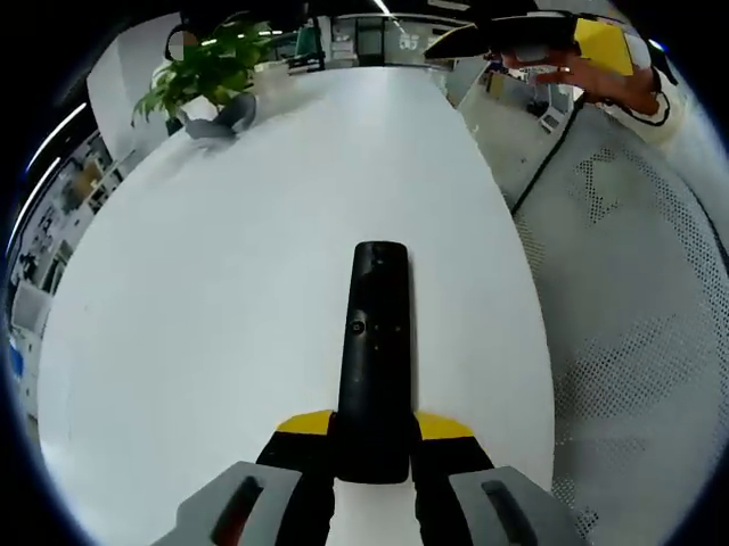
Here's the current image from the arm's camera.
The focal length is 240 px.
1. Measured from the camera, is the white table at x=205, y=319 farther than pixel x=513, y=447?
yes
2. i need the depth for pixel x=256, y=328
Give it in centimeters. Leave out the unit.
15.6
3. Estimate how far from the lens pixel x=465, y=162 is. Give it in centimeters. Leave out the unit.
26.3
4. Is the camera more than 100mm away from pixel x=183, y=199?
yes
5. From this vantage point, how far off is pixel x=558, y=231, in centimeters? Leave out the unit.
17.1
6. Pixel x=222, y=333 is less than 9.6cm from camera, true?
no
